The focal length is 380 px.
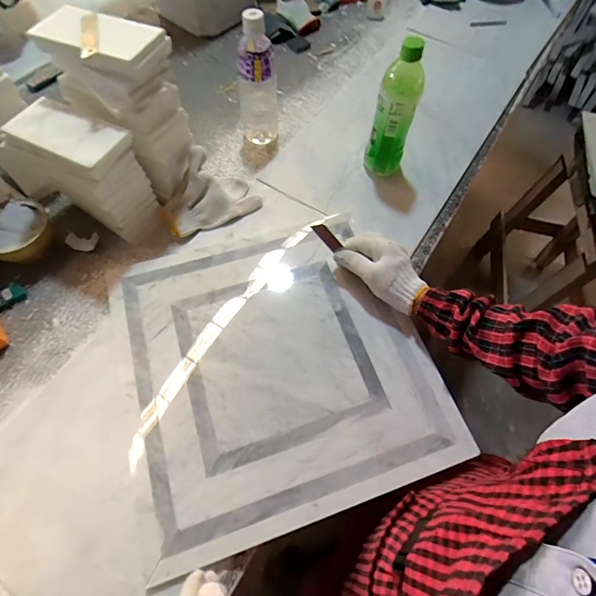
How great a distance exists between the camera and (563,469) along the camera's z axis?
0.740ft

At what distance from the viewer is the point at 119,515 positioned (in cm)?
41.3

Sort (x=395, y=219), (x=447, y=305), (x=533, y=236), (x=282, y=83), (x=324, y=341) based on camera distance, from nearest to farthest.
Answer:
1. (x=447, y=305)
2. (x=324, y=341)
3. (x=395, y=219)
4. (x=282, y=83)
5. (x=533, y=236)

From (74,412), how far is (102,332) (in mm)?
108

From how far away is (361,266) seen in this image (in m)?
0.519

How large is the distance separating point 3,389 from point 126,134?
0.367m

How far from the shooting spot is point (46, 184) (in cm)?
60.5

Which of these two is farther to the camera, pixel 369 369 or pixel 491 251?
pixel 491 251

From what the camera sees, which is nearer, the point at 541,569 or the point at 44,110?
the point at 541,569

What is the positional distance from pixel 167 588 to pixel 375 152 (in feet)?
2.139

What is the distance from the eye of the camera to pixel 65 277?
0.574 metres

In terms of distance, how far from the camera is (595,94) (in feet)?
5.373

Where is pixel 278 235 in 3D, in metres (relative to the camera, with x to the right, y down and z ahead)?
(-0.031, -0.098, 0.593)

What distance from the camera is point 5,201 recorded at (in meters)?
0.568

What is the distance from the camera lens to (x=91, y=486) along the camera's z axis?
1.408 feet

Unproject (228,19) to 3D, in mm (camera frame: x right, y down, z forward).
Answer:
(-168, -675, 911)

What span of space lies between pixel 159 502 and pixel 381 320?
352mm

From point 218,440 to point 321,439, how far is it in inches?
4.90

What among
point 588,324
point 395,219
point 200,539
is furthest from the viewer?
point 395,219

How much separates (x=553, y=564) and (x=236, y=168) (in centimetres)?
67.5

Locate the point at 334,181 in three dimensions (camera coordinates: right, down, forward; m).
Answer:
(0.066, -0.211, 0.679)

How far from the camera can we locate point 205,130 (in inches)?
29.72

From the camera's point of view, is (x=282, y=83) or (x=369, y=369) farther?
(x=282, y=83)
